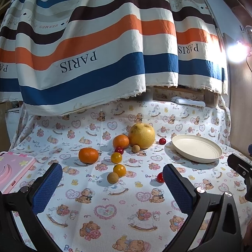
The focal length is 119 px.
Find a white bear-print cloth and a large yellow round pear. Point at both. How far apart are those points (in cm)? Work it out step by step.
White bear-print cloth: at (112, 209), depth ≈ 16.3 cm
Large yellow round pear: at (142, 136), depth ≈ 34.3 cm
Gap across the image ≈ 14.1 cm
Depth gap = 34.3 − 16.3 = 18.0 cm
Straight-line distance = √(gap across the image² + depth gap²) = √(14.1² + 18.0²) = 22.9 cm
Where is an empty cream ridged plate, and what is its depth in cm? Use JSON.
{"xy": [197, 148], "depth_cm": 33.3}
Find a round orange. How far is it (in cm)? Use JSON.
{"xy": [121, 141], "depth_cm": 34.7}
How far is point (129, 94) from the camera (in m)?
0.293
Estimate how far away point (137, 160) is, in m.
0.310
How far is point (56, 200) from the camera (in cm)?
17.0
